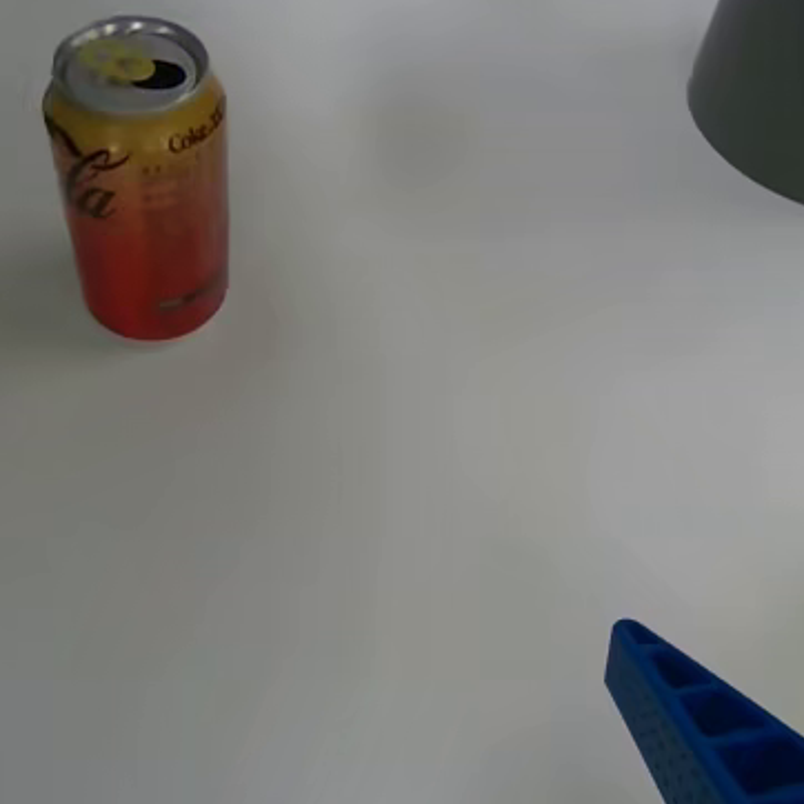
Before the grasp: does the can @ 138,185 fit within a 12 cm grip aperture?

Yes.

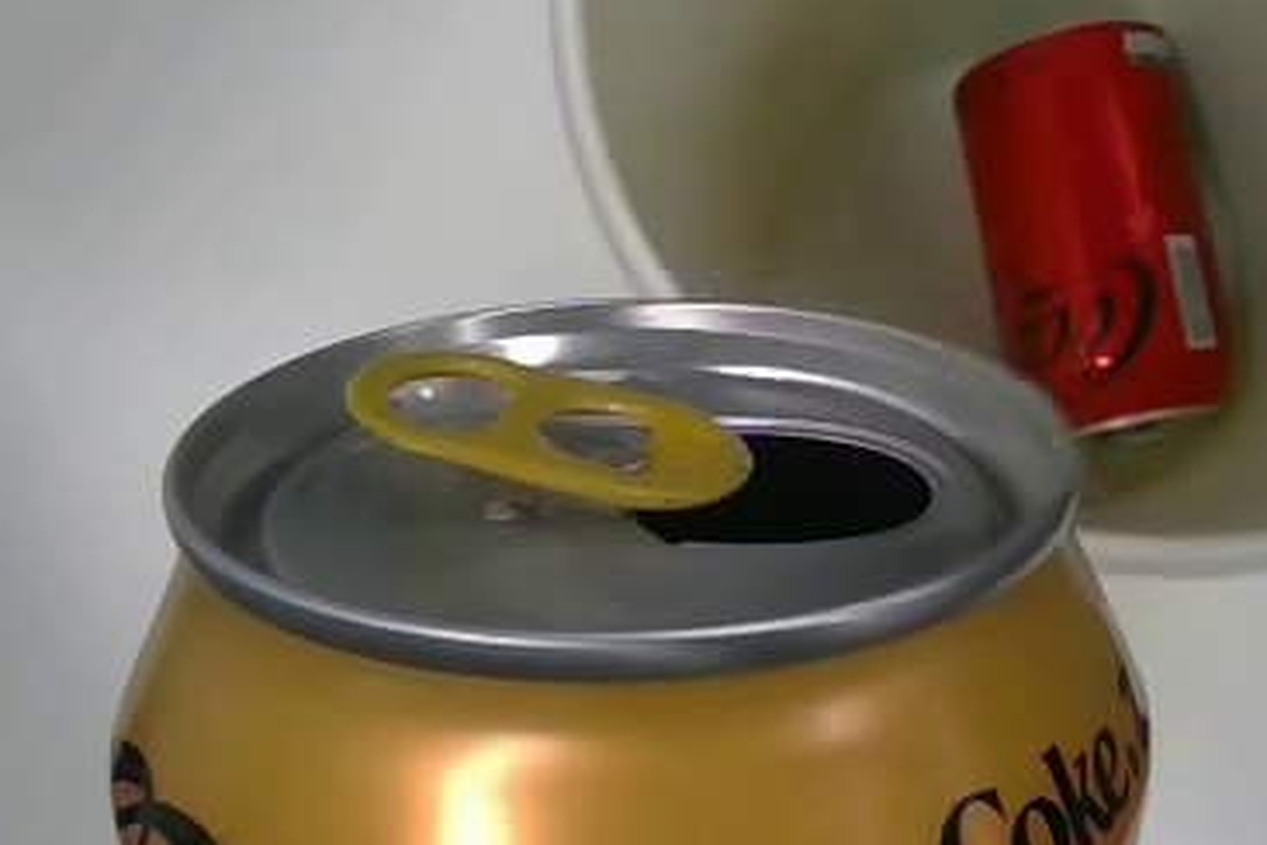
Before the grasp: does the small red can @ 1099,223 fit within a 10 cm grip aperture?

Yes.

